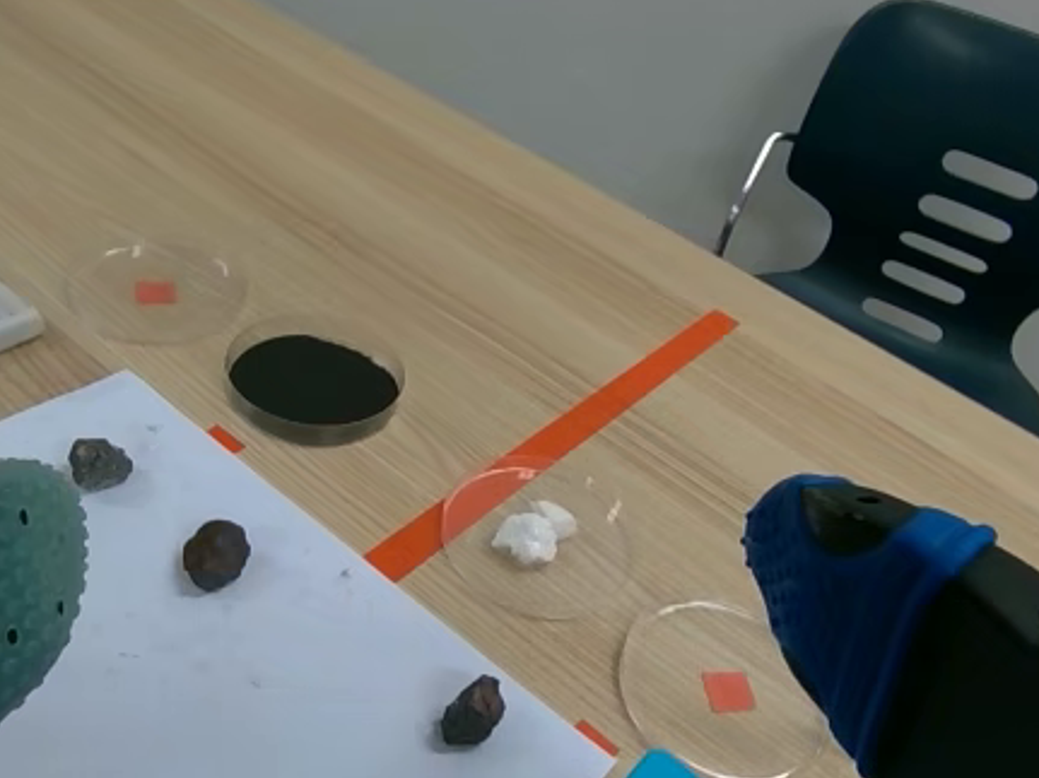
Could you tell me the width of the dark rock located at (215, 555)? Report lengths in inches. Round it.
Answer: 1 inch wide.
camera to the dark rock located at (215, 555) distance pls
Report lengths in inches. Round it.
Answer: About 15 inches from the camera.
